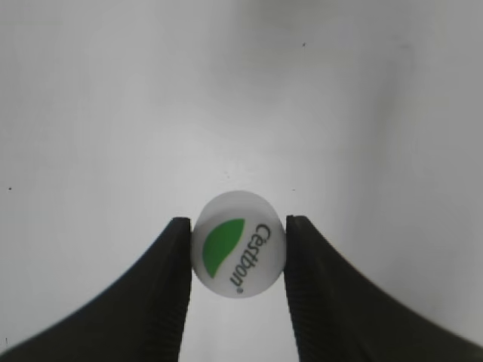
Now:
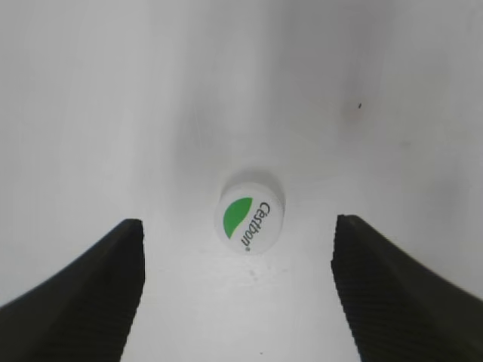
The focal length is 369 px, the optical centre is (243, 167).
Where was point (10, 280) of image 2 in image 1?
[31, 184]
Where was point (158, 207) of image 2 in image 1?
[152, 123]
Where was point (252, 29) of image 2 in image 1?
out of view
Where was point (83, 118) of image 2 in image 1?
[85, 47]
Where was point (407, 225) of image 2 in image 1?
[348, 137]
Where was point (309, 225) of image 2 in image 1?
[273, 139]
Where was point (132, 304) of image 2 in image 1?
on the gripper
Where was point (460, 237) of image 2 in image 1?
[387, 146]
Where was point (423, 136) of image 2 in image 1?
[364, 66]
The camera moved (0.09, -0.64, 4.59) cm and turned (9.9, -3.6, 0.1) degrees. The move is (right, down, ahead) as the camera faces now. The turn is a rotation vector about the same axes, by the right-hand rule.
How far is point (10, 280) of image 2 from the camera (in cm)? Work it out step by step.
In image 1: (31, 184)
Lens distortion: small
With the camera's turn undone = (31, 184) rotated by (-9.9, 3.6, -0.1) degrees = (57, 248)
Parallax in x = 57 − 10 = 47 px
Pixels from centre = 57 − 243 = -186 px
Depth = (focal length × move right − pixels from centre × move ahead) ÷ parallax = (369 × 0.09 − (-186) × 4.59) ÷ 47 = (33.21 − (-853.74)) ÷ 47 = 886.95 ÷ 47 = 18.9 cm
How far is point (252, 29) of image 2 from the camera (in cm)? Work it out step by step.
In image 1: out of view, so can't triangulate
Depth ≈ 16.5 cm
